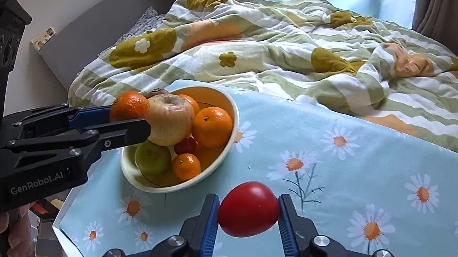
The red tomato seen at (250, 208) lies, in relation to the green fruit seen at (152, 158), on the right side of it in the image.
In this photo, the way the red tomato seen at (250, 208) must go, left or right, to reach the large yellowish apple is left.
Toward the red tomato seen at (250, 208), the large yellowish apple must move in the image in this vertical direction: down.
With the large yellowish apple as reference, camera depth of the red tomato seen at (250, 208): closer.
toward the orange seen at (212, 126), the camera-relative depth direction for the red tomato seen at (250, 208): farther
